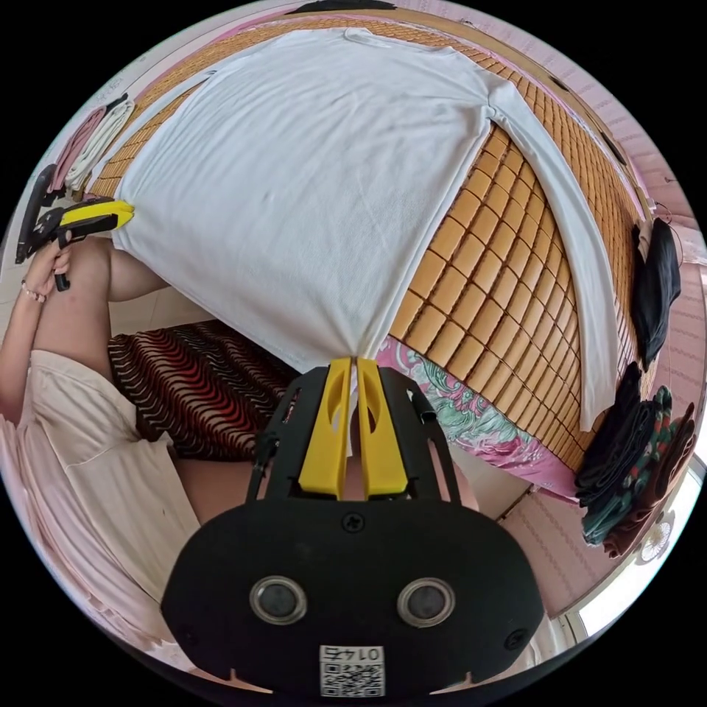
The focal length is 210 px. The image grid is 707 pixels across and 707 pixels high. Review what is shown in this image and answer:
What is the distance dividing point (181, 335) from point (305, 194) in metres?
0.38

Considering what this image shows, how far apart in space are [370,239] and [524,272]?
0.535 feet

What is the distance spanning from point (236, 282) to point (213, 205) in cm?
8.5

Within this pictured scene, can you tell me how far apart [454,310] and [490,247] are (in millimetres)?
76

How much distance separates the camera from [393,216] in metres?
0.15

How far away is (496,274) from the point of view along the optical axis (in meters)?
0.16

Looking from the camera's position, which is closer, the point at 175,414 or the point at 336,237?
the point at 336,237

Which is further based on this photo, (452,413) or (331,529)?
(452,413)

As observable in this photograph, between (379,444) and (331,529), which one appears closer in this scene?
(331,529)

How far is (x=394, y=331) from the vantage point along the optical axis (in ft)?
0.57

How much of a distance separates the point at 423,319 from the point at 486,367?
3.27 inches

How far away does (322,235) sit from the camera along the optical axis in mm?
156

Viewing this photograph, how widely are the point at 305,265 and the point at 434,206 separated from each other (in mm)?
126

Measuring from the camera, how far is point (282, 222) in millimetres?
151

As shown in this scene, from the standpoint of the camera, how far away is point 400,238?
0.16 meters

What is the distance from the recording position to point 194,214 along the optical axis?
0.454ft

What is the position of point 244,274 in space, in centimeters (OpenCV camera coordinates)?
(-10.4, -8.1, 16.7)

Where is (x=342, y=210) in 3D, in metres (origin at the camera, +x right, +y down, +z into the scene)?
(-0.011, -0.130, 0.151)

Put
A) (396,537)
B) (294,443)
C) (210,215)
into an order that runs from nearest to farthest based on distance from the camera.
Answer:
(396,537), (294,443), (210,215)

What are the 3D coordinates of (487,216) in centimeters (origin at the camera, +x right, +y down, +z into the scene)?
(13.0, -14.1, 14.7)

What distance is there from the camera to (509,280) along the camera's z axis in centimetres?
16.1

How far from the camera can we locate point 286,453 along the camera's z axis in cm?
6.6

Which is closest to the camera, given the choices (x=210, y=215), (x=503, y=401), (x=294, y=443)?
(x=294, y=443)
